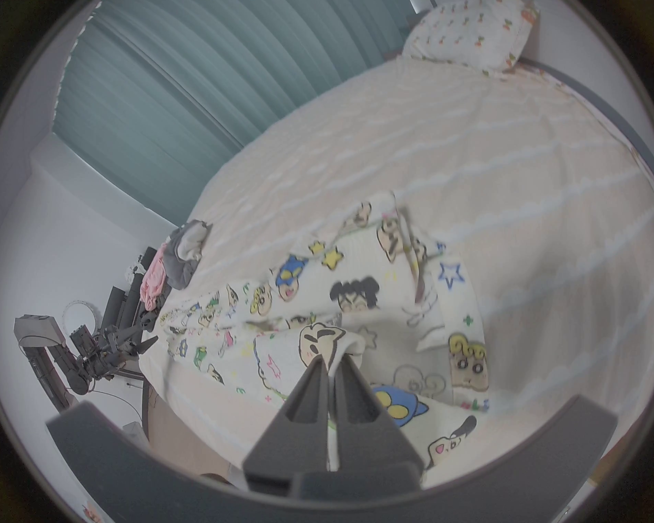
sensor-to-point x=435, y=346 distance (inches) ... 4.8
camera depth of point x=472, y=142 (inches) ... 6.8
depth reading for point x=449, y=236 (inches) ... 6.0
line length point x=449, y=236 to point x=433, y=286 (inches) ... 2.1
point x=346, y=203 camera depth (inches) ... 9.7
